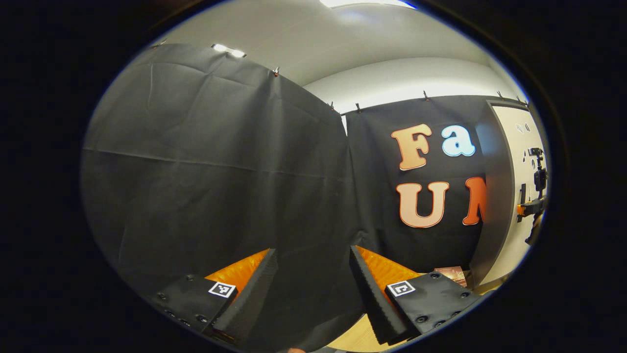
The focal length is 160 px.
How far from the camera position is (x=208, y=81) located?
0.36m

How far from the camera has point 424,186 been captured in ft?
2.57

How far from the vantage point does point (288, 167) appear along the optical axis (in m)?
0.64

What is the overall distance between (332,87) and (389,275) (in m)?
2.42

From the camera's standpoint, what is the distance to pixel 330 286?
2.354 ft

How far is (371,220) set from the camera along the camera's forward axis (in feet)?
3.25

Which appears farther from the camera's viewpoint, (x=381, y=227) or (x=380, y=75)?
(x=380, y=75)

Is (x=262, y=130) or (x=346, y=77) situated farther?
(x=346, y=77)

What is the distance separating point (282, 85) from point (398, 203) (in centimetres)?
104.8

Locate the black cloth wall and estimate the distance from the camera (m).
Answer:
(210, 171), 0.381 m

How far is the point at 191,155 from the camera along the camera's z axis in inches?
13.17

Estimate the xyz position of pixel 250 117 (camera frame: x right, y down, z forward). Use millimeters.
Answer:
(-232, -253, 510)

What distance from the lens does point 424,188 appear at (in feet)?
2.57

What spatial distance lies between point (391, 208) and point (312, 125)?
768 mm

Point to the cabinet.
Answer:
(494, 215)

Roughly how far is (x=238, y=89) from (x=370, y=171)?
3.181 ft

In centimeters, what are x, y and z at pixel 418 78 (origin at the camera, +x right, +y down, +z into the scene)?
(115.1, -123.6, 107.0)

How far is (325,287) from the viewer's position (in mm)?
688

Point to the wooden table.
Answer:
(360,338)

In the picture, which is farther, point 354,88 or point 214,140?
point 354,88
